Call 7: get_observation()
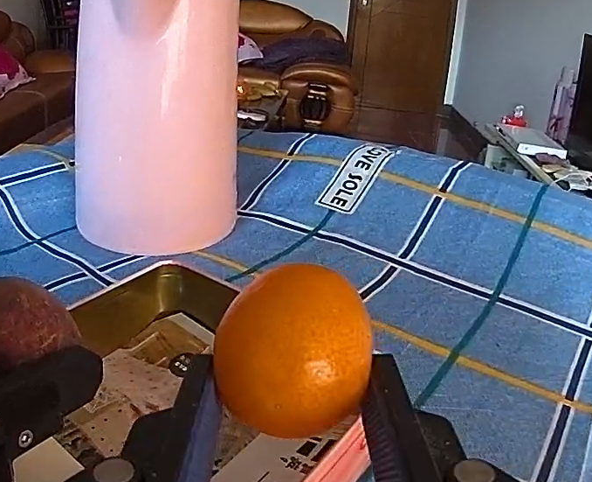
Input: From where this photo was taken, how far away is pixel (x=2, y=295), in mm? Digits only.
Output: 143
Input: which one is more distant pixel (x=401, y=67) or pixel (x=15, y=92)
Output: pixel (x=401, y=67)
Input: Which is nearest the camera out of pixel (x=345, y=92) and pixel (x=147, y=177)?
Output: pixel (x=147, y=177)
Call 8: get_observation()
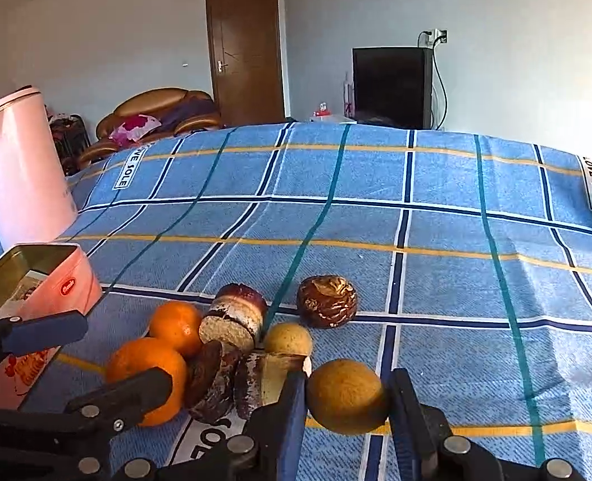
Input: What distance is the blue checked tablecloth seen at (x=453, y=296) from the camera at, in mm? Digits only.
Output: 214
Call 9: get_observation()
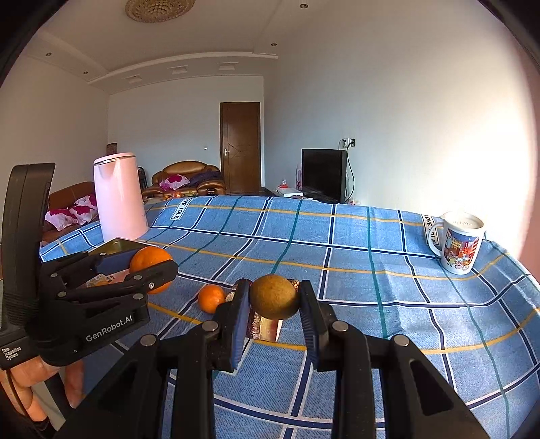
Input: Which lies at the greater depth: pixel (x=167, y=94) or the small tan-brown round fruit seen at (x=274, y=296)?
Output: pixel (x=167, y=94)
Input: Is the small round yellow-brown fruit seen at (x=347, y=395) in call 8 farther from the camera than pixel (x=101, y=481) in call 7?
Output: yes
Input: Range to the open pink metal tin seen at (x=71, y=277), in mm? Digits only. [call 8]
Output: 233
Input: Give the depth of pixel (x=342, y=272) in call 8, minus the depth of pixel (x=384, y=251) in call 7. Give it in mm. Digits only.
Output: -165
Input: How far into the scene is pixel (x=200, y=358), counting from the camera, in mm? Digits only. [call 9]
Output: 57
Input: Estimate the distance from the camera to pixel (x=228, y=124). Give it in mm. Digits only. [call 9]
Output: 3948
